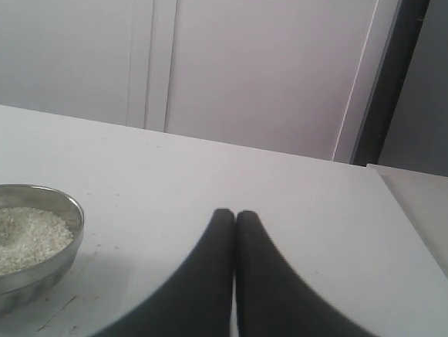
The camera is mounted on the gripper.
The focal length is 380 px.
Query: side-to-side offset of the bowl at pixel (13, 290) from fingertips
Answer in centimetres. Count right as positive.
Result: -17.8
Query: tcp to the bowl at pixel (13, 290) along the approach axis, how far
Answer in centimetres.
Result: 14.7
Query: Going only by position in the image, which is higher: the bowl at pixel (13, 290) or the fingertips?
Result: the fingertips
